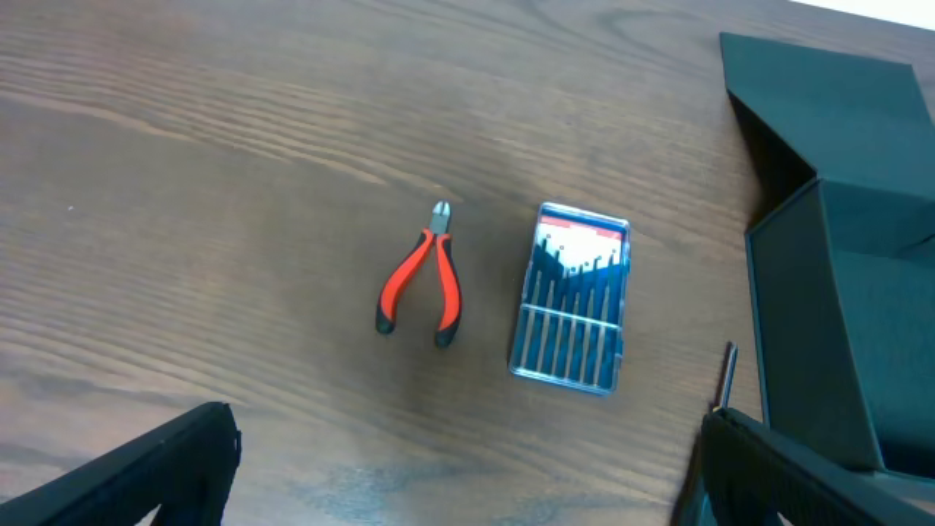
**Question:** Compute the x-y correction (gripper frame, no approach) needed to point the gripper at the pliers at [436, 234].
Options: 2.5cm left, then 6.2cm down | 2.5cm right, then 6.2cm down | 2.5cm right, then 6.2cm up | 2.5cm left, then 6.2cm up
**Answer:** 2.5cm left, then 6.2cm down

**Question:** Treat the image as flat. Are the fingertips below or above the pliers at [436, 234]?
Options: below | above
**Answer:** below

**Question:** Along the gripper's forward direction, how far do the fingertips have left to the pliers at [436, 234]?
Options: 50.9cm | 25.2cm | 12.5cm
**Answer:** 25.2cm

